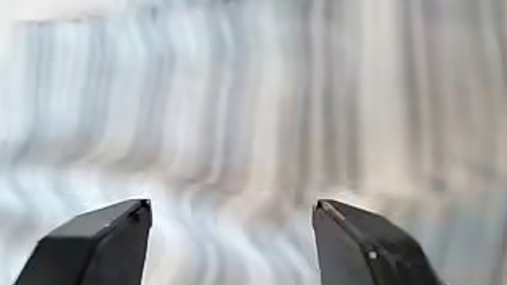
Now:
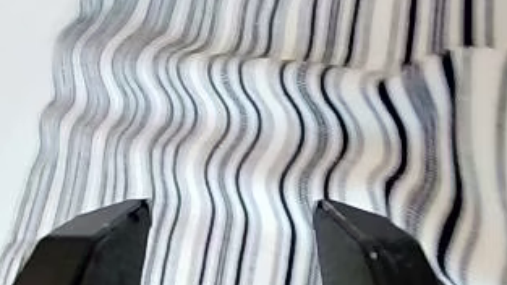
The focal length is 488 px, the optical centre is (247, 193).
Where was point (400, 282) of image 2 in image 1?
on the gripper
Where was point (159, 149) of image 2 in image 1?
hidden
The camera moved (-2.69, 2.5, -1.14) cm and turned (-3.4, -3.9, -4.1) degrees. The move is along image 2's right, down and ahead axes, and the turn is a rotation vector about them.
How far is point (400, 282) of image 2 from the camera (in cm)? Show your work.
In image 1: it moves with the camera, so can't triangulate
Depth ≈ 6.5 cm
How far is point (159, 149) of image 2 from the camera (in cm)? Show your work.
In image 1: hidden, so can't triangulate
Depth ≈ 23.3 cm
